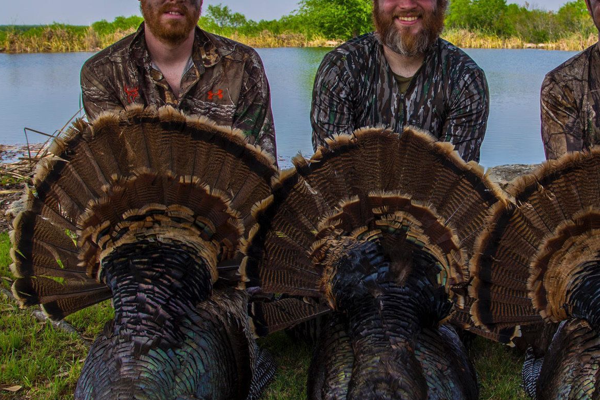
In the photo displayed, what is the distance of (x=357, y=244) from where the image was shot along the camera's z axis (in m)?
3.36

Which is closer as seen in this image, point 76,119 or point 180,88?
point 76,119

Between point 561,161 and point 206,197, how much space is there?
166 cm

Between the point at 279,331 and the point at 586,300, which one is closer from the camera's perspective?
the point at 586,300

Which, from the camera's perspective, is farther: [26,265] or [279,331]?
[279,331]

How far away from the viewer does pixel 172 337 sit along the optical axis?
301 cm

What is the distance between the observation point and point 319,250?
3.42 m

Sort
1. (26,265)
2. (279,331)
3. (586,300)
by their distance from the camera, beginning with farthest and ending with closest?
1. (279,331)
2. (26,265)
3. (586,300)

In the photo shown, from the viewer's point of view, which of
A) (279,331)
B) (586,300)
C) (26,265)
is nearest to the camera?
(586,300)

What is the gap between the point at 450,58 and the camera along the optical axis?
442cm

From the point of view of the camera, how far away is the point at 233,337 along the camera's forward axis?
3.39 meters

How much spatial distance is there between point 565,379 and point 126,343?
1878 millimetres

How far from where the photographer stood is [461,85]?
4.32m

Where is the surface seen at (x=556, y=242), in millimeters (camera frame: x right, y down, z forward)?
(1186, 197, 3057)

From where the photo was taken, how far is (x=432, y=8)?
4272mm

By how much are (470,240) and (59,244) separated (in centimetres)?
193

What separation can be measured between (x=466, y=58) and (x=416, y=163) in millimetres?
1527

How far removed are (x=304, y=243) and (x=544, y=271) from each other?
1159 millimetres

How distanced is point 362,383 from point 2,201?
6.46 metres

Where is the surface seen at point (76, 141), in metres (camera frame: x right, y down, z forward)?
(-0.97, -0.27, 3.27)

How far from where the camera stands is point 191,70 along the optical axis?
14.9 feet

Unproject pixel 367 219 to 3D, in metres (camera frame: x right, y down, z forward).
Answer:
(0.34, 0.09, 3.38)

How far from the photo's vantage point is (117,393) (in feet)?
9.23
